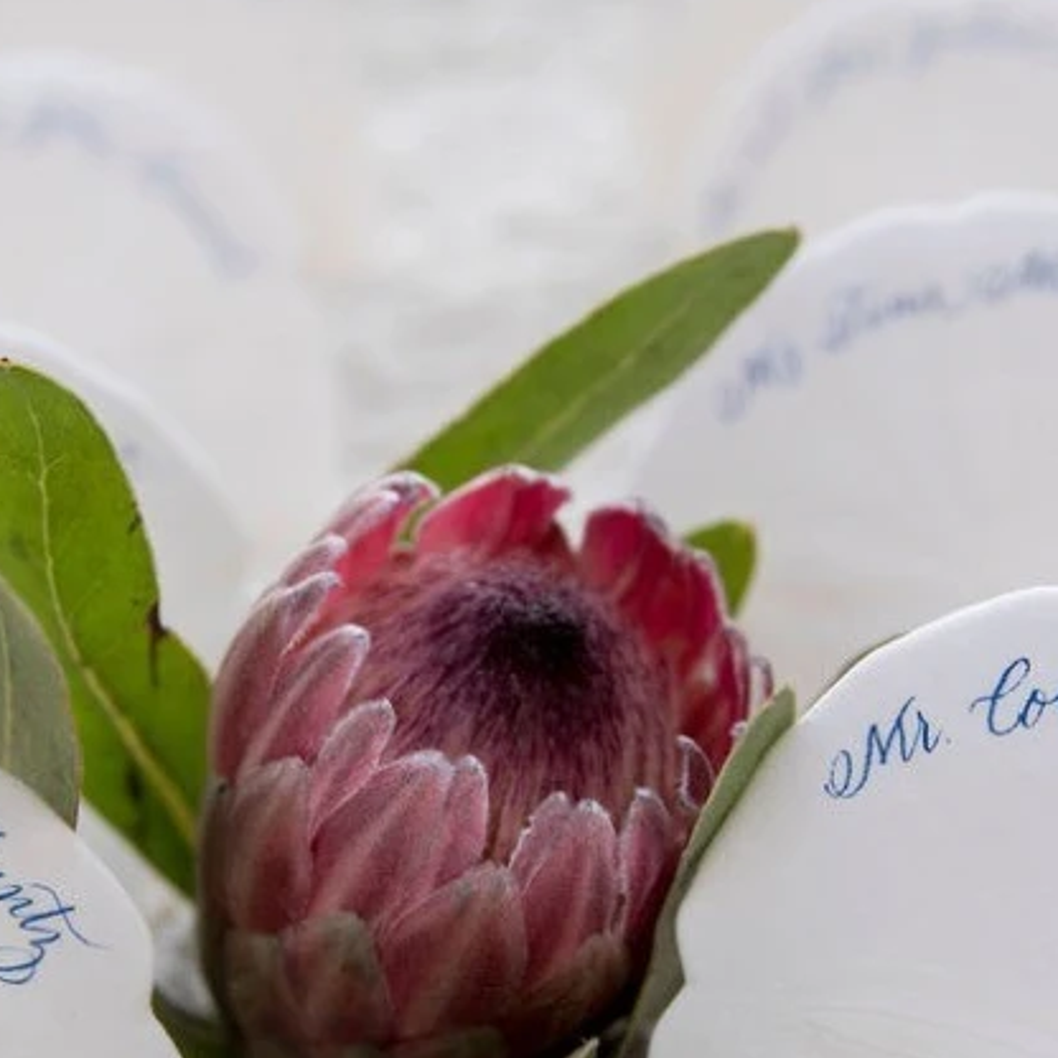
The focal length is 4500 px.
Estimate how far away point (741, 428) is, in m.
0.467
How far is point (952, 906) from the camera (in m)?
0.397
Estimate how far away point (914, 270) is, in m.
0.465
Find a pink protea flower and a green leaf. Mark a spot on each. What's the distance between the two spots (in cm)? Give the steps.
Pink protea flower: pixel (456, 784), depth ≈ 39.4 cm
Green leaf: pixel (90, 606), depth ≈ 42.2 cm
Offset across the image ≈ 3.8 cm
Depth offset = 42.2 - 39.4 = 2.8 cm
Straight-line distance = √(offset across the image² + depth offset²) = √(3.8² + 2.8²) = 4.7 cm
